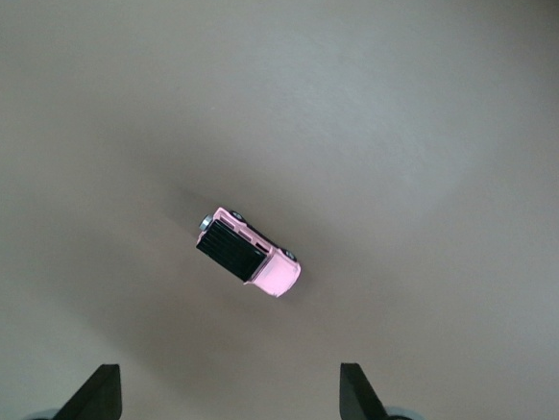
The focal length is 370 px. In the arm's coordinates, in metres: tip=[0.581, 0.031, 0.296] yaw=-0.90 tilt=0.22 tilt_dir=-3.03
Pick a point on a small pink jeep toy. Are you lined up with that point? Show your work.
Small pink jeep toy: pixel (229, 240)
Going straight down, the gripper lands at: (274, 215)
Offset right in the image: about -0.046 m
Offset up in the image: about -0.017 m
Image right, in the arm's axes = (cos(yaw), sin(yaw)) = (cos(-0.90), sin(-0.90)) = (0.622, -0.783)
Image up, in the arm's axes = (-sin(yaw), cos(yaw)) = (0.783, 0.622)
Move = offset right * image right + offset up * image up = -0.046 * (0.622, -0.783) + (-0.017) * (0.783, 0.622) = (-0.042, 0.025) m
Goal = tip + move = (0.581, 0.031) + (-0.042, 0.025) = (0.539, 0.056) m
Distance to move = sqrt((-0.042)^2 + 0.025^2) = 0.049 m
Lined up (within 0.02 m)? 0.049 >= 0.02, so no
